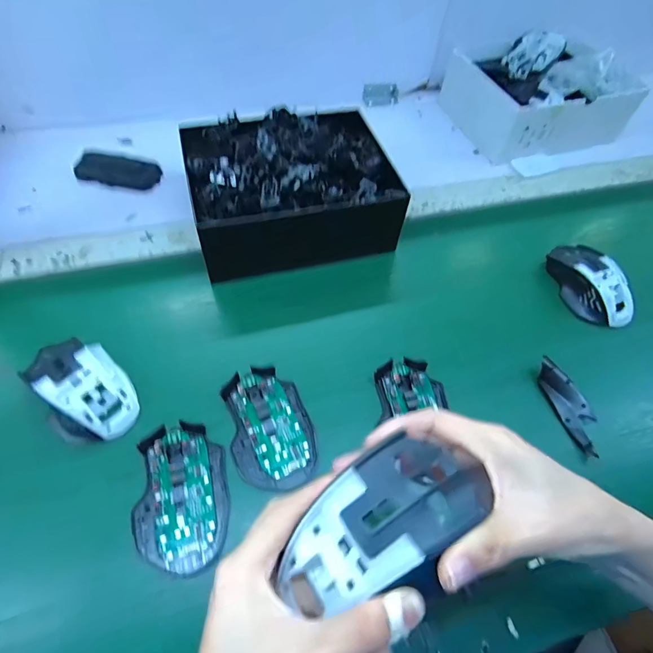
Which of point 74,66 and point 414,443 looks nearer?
point 414,443

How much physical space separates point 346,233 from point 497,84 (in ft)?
1.074

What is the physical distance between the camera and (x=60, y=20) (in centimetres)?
72.8

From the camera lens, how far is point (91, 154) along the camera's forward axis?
549mm

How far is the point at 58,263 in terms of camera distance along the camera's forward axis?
1.538 feet

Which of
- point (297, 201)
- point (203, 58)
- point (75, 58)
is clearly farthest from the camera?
point (203, 58)

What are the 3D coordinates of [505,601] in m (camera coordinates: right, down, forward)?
(0.137, 0.211, 0.315)

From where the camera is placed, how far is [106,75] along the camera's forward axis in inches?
30.84

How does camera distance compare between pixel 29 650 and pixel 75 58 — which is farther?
pixel 75 58

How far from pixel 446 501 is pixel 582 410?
27.4 cm

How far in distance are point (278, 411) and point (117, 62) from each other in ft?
2.644

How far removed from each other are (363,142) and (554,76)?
0.408 m

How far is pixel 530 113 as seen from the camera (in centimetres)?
57.3

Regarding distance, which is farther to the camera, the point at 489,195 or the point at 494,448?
the point at 489,195

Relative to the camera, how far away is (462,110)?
26.72 inches

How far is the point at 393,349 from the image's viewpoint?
1.021 m

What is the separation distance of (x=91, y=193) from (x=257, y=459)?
0.420 m

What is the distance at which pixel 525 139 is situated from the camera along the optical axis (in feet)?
1.964

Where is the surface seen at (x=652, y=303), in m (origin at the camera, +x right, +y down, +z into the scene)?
(0.438, -0.031, 0.552)

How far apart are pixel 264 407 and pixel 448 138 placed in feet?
1.788

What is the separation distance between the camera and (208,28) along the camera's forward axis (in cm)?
83.3

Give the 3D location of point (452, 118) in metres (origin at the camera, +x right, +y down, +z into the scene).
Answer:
(0.216, -0.355, 0.702)

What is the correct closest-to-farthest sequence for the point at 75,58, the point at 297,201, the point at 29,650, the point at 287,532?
the point at 287,532
the point at 29,650
the point at 297,201
the point at 75,58
